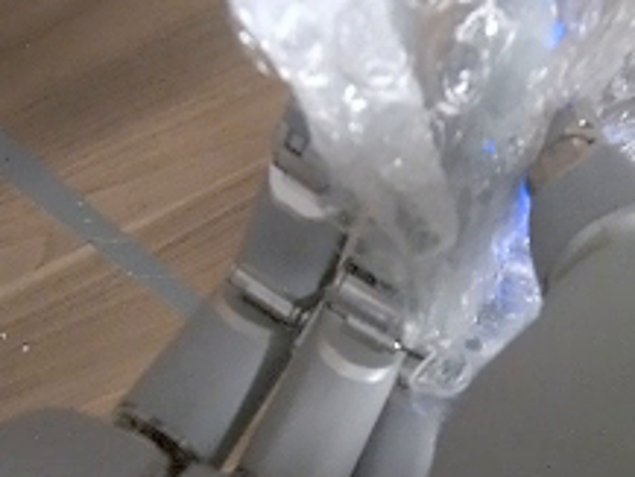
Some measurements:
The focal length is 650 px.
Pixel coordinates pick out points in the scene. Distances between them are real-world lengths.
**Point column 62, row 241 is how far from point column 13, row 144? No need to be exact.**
6 centimeters

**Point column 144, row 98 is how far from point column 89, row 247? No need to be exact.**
9 centimeters

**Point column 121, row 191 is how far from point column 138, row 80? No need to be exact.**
6 centimeters

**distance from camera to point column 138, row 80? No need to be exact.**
30 centimeters

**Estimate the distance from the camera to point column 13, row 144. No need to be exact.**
31 centimeters

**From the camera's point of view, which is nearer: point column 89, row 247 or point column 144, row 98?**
Point column 144, row 98

